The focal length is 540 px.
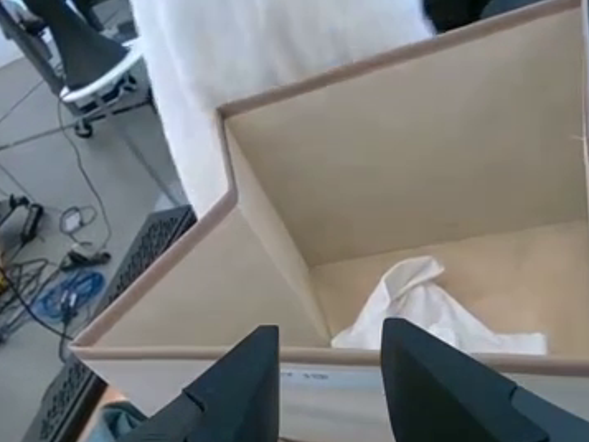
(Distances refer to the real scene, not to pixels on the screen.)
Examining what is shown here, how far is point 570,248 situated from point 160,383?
36.1 centimetres

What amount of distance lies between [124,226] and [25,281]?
569mm

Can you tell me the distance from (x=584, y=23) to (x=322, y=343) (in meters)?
0.32

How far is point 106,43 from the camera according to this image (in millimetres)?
1935

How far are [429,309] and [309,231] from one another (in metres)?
0.14

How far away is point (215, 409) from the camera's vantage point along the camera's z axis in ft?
0.22

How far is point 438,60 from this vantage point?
417 millimetres

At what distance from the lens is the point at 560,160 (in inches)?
17.90

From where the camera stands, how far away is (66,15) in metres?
1.85

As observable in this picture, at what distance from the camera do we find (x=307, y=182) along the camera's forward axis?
49.8cm

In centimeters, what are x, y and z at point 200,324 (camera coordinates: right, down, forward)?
(-6.7, 7.4, 37.6)

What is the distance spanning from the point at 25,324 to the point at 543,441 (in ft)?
8.30

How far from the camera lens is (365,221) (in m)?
0.52

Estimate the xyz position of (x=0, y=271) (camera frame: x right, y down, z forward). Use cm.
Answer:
(-151.7, 26.0, 268.5)

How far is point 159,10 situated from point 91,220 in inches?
94.83

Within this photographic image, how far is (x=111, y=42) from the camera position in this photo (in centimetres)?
194.4

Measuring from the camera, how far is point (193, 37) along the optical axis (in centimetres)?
46.1

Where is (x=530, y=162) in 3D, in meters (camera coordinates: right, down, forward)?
(0.199, -0.049, 0.460)
